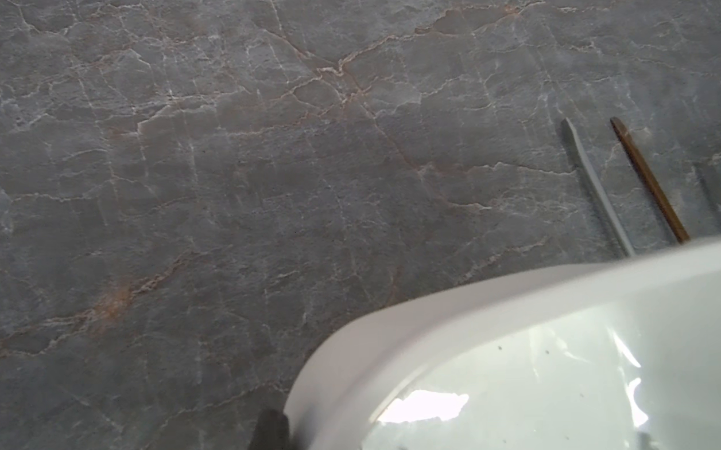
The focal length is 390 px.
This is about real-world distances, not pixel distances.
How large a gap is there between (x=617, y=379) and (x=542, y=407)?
3.6 centimetres

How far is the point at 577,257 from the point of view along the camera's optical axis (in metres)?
0.230

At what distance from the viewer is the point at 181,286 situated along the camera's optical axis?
154mm

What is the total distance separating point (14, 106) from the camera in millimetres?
143

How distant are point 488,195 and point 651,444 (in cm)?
12.0

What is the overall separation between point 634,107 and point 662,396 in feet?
0.536

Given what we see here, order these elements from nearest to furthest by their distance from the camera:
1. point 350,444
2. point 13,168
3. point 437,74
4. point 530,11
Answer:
point 350,444, point 13,168, point 437,74, point 530,11

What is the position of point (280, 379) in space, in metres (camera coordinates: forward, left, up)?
(0.162, 0.035, -0.061)

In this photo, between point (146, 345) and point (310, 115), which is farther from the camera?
point (310, 115)

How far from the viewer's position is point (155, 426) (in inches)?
5.53

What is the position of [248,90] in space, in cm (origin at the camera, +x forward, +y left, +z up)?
(18.4, 5.6, 6.3)

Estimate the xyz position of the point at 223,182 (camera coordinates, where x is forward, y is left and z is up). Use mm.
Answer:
(170, 64, 18)

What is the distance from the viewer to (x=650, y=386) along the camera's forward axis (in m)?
0.193

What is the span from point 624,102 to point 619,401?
0.171 meters

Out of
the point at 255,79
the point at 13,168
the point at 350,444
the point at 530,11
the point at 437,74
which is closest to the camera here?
the point at 350,444

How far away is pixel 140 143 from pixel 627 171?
10.60 inches

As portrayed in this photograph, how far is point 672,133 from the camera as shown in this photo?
27.9cm

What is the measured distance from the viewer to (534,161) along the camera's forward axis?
236 mm

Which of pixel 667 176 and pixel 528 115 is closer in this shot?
pixel 528 115

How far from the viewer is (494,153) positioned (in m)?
0.228

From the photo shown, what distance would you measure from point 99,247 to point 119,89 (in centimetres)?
7.1

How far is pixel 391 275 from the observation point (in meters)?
0.190

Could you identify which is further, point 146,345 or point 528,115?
point 528,115
